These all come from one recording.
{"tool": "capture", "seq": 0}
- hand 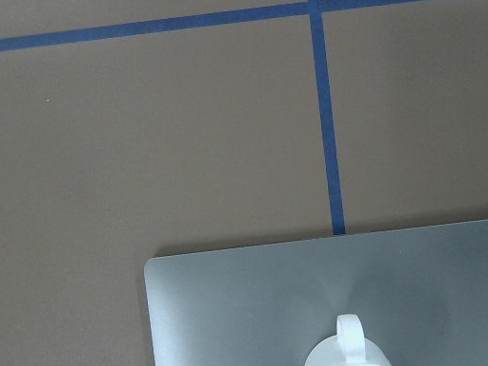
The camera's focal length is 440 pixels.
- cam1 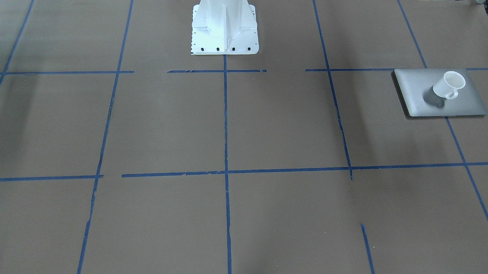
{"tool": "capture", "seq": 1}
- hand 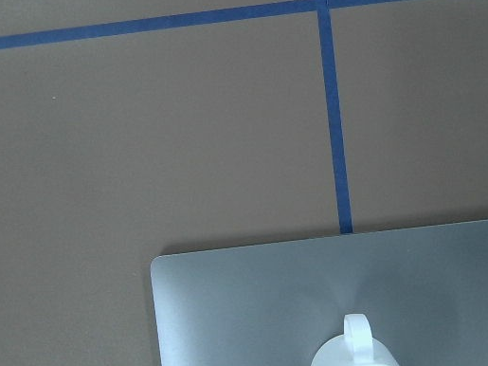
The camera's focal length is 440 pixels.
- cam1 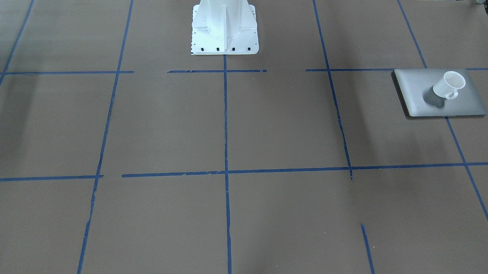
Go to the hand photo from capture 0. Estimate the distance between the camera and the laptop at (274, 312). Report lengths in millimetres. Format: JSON {"value_mm": 340}
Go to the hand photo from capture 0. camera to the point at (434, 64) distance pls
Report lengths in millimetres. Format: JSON {"value_mm": 333}
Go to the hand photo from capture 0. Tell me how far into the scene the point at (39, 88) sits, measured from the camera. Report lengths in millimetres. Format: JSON {"value_mm": 355}
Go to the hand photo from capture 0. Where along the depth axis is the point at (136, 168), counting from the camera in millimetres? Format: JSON {"value_mm": 352}
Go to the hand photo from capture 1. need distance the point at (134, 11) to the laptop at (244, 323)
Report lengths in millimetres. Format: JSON {"value_mm": 257}
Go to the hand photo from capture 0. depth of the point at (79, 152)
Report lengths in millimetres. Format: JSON {"value_mm": 355}
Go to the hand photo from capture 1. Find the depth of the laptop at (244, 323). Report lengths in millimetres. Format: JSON {"value_mm": 340}
